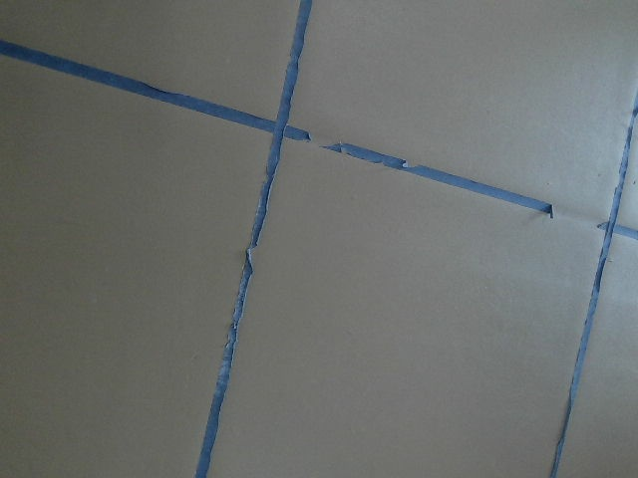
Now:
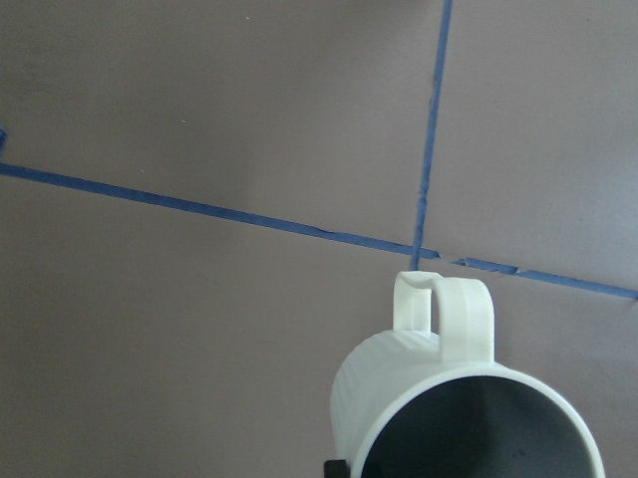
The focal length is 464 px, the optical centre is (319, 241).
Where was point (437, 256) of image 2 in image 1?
[306, 137]
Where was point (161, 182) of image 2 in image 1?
out of view
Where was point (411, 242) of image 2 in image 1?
[274, 117]
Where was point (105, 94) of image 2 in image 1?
out of view
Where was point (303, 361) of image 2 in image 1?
[123, 251]
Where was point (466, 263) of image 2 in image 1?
[342, 149]
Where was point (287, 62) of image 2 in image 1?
out of view
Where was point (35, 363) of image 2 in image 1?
out of view
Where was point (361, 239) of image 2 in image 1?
[208, 106]
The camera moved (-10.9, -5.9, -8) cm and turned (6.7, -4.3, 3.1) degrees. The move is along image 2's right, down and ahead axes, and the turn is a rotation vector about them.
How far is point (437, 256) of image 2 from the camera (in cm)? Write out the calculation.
In image 1: (306, 137)
Lens distortion: small
Corrected for the turn = (306, 137) rotated by (-6.7, 4.3, -3.1) degrees = (337, 193)
Parallax in x = 337 − 437 = -100 px
Pixels from centre = 337 − 319 = 18 px
Depth = (focal length × move right − pixels from centre × move ahead) / parallax = (464 × (-10.9) − 18 × (-8)) / (-100) = (-5057.6 − (-144)) / (-100) = -4913.6 / (-100) = 49.1 cm
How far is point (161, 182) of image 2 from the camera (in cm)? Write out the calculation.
In image 1: out of view, so can't triangulate
Estimated depth ≈ 43.1 cm
